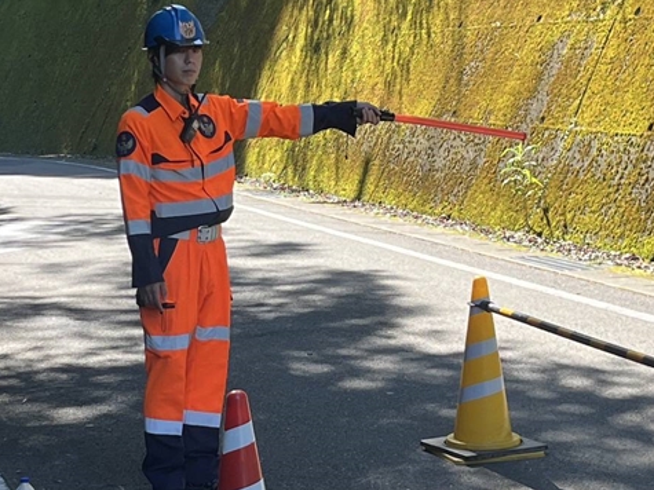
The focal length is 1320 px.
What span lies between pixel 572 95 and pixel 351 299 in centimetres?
475

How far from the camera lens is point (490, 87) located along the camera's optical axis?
15328mm

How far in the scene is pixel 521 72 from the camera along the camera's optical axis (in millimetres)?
14764

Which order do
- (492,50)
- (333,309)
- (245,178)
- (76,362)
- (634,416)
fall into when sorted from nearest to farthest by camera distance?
(634,416)
(76,362)
(333,309)
(492,50)
(245,178)

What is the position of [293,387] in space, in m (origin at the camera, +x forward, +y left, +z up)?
(7.45, 0.19, -0.80)

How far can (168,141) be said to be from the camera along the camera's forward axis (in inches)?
216

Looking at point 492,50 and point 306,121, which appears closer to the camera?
point 306,121

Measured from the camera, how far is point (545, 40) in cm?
1453

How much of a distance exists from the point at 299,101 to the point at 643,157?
30.7 feet

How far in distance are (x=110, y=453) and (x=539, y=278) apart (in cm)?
546

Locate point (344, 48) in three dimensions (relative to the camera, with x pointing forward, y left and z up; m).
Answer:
(20.06, -0.27, 2.99)

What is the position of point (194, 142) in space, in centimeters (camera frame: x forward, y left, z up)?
(553, 56, 43)

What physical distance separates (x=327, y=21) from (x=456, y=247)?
8849 millimetres

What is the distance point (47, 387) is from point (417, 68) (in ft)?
35.2

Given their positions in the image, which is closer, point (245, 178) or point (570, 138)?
point (570, 138)

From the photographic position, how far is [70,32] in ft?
112

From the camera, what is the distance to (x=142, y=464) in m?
5.85

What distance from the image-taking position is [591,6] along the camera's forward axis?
13909 millimetres

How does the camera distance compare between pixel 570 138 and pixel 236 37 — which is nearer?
pixel 570 138

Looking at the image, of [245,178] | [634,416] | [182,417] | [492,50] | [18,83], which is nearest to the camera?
[182,417]

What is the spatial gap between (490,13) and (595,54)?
266cm

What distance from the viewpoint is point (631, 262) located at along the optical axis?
38.7ft

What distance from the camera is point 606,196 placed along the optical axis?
12.5 meters
